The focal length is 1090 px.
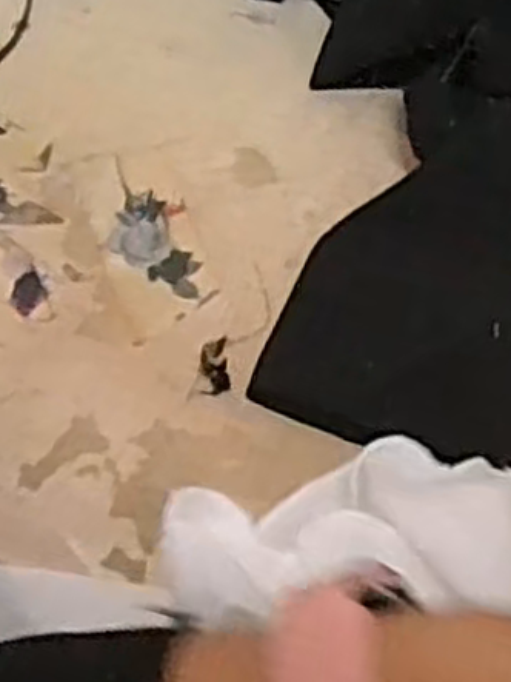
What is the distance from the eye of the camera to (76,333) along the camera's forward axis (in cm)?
46.5

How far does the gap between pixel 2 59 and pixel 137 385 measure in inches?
7.86

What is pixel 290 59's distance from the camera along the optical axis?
0.55 metres

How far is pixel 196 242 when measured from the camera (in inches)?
19.35

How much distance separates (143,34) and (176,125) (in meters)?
0.07

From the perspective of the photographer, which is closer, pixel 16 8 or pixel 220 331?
pixel 220 331

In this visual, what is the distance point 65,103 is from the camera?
529 mm

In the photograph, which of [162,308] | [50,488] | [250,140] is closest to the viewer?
[50,488]

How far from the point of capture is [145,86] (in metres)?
0.54

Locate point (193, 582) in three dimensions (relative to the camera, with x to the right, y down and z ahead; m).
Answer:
(-0.017, 0.065, 0.307)

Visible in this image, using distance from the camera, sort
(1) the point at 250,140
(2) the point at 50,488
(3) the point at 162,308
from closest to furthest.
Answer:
(2) the point at 50,488, (3) the point at 162,308, (1) the point at 250,140

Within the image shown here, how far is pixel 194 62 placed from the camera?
54.9cm

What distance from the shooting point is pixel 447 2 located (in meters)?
0.49

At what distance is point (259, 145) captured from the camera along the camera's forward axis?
1.702 feet

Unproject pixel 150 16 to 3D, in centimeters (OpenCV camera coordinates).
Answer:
(-5.6, -17.1, 56.6)

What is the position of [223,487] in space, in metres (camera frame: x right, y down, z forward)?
(-0.012, 0.056, 0.432)

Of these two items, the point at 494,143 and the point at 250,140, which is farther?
the point at 250,140

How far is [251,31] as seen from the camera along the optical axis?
1.848 ft

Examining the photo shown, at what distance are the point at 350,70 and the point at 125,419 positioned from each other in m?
0.21

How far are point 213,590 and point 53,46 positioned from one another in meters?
0.34

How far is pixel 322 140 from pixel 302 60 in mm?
57

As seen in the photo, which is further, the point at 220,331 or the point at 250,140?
the point at 250,140

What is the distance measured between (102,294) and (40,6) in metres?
0.18
